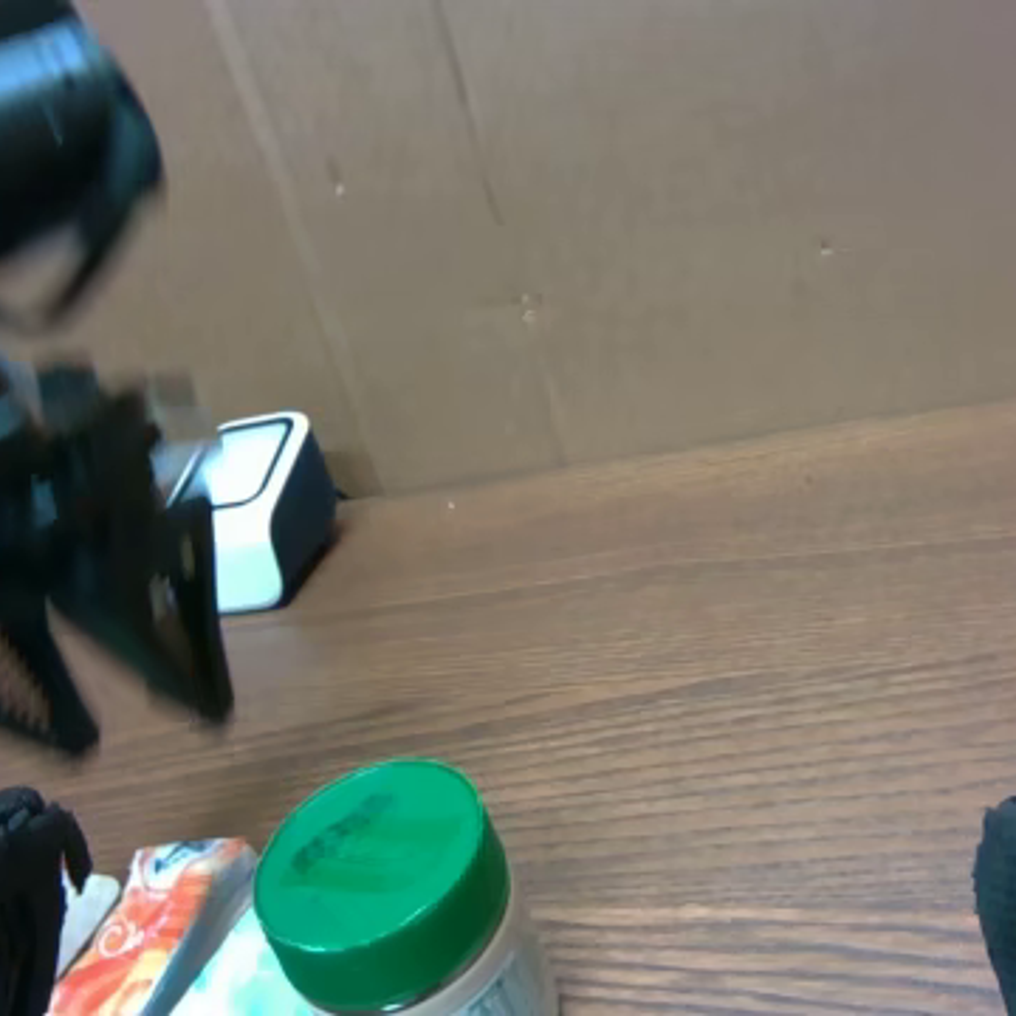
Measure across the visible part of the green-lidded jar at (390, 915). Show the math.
Physical size ≈ 6.2 cm
Opposite edges: (277, 959), (509, 871)
Size in pixels = √((509 - 277)² + (959 - 871)²) = 248 px
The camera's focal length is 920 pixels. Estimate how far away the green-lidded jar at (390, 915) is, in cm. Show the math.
Depth = focal length × physical size / size in pixels = 920 × 6.2 / 248 = 23.0 cm
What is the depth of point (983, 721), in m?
0.344
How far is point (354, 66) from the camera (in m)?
0.568
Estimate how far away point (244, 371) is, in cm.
68.9
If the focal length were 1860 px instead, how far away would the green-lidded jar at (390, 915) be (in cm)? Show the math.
Depth = focal length × physical size / size in pixels = 1860 × 6.2 / 248 = 46.5 cm
